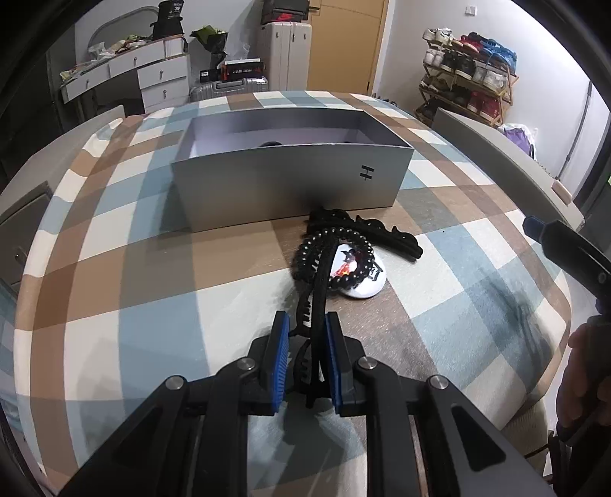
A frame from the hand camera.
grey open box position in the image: column 290, row 180
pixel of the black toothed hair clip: column 386, row 233
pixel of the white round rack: No white round rack visible
